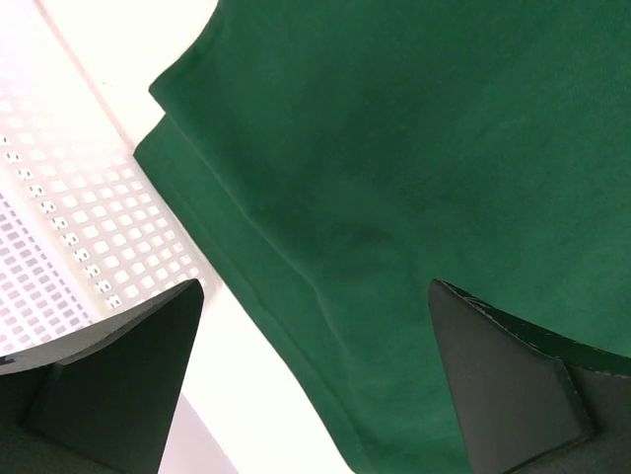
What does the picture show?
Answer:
A dark green cloth lies on a white surface beside a pale perforated container, with dark gripper fingers at the bottom of the view.
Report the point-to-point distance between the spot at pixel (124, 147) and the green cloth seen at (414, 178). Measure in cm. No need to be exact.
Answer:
21cm
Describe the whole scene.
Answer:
A dark green cloth with a folded edge covers most of the view and rests on a bright white surface. On the left is a pale, basket-like object with rows of holes. A pair of dark gripper fingers reaches in from the bottom corners.
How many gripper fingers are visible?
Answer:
Two fingers.
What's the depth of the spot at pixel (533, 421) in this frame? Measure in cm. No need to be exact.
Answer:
8cm
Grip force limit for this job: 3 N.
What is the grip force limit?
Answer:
3 N.
